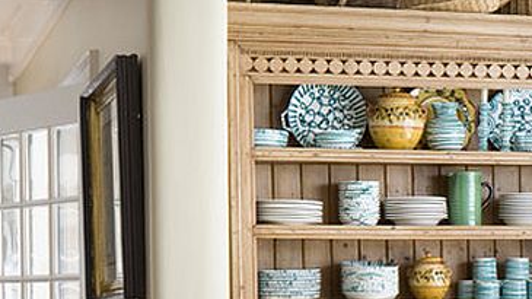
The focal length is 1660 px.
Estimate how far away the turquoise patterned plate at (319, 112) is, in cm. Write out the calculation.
Opposite edges: (280, 116), (367, 116)
True size ≈ 31.7 cm
Apparent size = 367 - 280 = 87 px
Depth = focal length × true size / apparent size = 1660 × 31.7 / 87 = 604.9 cm
